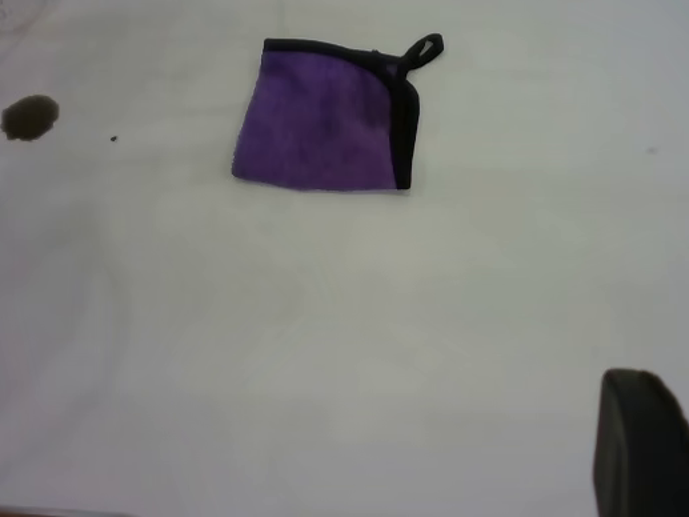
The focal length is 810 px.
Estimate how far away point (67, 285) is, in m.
0.502
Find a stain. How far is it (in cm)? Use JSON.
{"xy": [28, 117], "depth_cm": 56.8}
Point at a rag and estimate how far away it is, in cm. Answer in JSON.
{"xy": [324, 125], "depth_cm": 55.2}
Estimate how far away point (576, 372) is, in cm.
47.6
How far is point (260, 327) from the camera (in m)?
0.488
